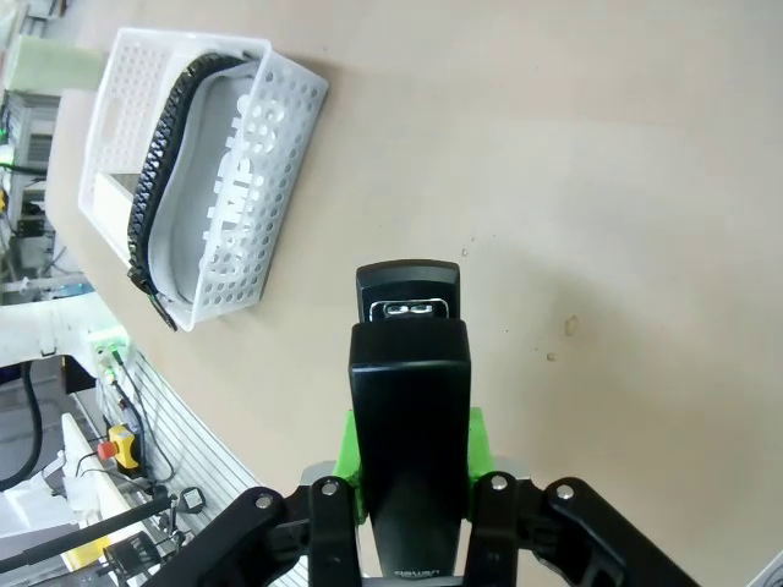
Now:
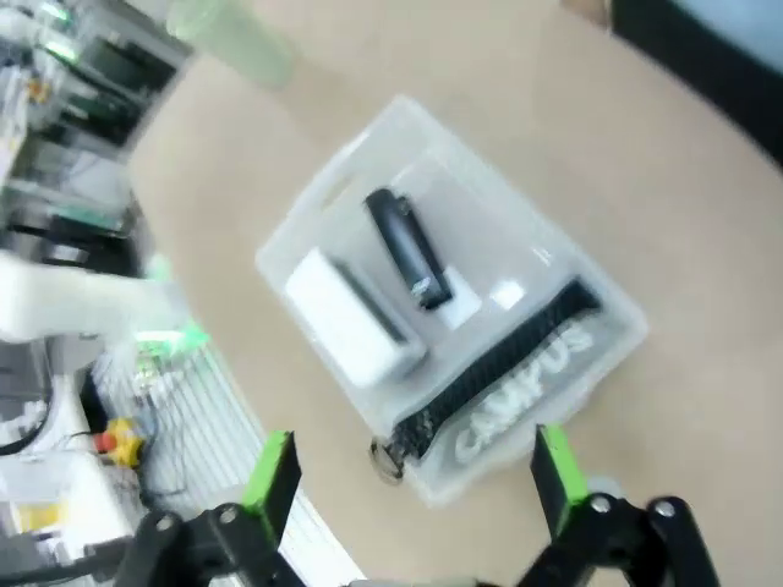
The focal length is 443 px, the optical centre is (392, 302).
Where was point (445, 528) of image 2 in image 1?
[275, 379]
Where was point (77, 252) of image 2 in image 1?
hidden
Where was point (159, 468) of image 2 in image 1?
[155, 460]
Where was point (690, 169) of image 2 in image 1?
out of view
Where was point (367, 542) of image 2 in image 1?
[234, 426]
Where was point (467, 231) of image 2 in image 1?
hidden
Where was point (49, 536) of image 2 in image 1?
[107, 571]
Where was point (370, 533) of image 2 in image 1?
[232, 415]
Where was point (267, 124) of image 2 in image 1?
hidden
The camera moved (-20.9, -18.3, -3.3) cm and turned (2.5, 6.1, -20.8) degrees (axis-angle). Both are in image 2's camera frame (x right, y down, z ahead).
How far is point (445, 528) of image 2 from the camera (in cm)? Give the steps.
Match in image 1: (275, 379)
Lens distortion: too large to triangulate
Estimated depth ≈ 38.6 cm
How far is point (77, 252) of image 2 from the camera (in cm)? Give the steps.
Match in image 1: hidden, so can't triangulate
Estimated depth ≈ 186.5 cm
